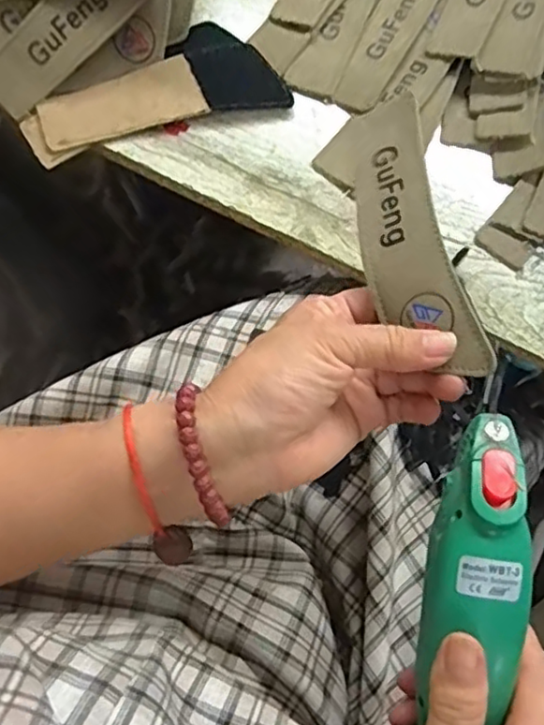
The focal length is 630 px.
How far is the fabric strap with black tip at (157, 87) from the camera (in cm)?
40.4
